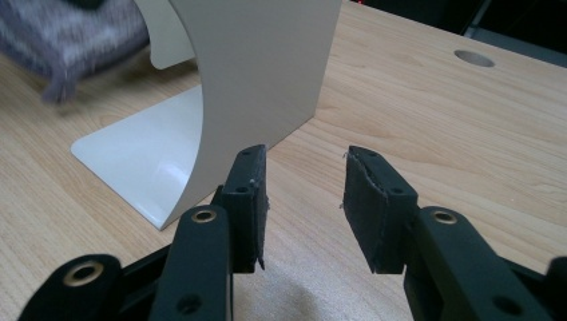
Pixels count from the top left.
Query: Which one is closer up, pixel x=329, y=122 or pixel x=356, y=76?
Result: pixel x=329, y=122
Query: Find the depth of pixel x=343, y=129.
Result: 21.4 centimeters
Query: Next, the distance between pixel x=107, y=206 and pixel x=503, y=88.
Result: 37.5 centimeters
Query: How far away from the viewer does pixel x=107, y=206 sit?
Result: 14.1 centimeters
